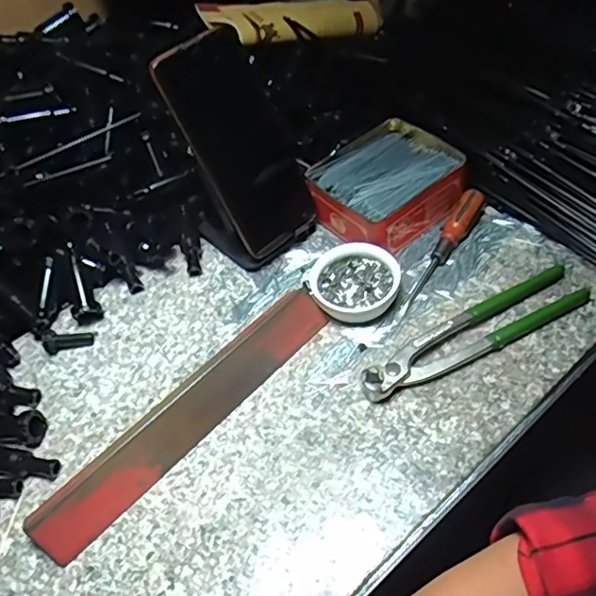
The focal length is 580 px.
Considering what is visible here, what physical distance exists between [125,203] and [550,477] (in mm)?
662

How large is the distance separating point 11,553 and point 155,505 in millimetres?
98

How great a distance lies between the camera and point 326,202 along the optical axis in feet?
1.715

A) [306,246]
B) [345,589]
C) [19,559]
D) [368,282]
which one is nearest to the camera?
[345,589]

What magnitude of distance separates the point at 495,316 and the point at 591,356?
3.18 inches

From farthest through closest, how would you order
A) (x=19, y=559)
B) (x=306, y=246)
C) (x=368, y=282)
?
(x=306, y=246) → (x=368, y=282) → (x=19, y=559)

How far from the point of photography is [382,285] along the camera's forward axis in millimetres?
482

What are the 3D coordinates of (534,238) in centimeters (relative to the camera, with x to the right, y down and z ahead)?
(21.5, -5.4, 51.2)

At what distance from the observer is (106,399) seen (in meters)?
0.467

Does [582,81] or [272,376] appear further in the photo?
[582,81]

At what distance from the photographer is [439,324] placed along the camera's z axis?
46.3 cm

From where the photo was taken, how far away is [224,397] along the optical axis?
43.8 cm

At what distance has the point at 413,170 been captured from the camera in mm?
542

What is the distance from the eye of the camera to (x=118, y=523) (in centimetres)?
39.4

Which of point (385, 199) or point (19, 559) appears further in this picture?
point (385, 199)

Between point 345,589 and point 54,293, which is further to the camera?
point 54,293

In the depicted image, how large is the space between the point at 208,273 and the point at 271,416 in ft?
0.559

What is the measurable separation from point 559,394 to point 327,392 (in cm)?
17.7

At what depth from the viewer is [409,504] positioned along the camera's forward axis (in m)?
0.370

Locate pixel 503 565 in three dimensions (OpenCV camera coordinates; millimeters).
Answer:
(103, 134, 267)

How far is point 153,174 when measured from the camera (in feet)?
1.884

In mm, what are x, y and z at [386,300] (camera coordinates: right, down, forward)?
(73, 3, 465)

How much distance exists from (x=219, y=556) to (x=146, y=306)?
9.49 inches
